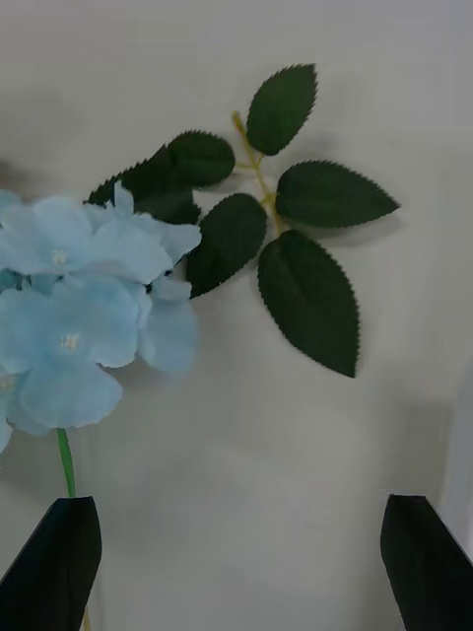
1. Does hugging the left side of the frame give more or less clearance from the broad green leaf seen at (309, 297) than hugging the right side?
more
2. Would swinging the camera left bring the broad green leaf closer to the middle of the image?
no
